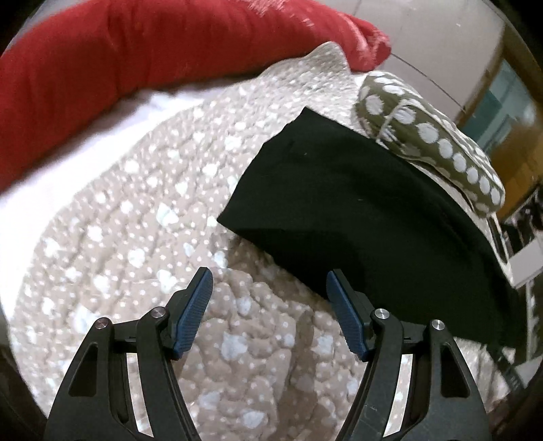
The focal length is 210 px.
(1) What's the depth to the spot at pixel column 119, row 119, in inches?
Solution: That's 7.5 in.
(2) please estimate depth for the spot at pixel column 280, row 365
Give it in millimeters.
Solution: Depth: 104 mm.
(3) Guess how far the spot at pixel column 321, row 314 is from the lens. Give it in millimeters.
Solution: Roughly 129 mm.
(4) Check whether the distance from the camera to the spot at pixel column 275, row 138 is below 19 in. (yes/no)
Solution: yes
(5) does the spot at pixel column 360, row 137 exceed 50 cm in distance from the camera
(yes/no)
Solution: no
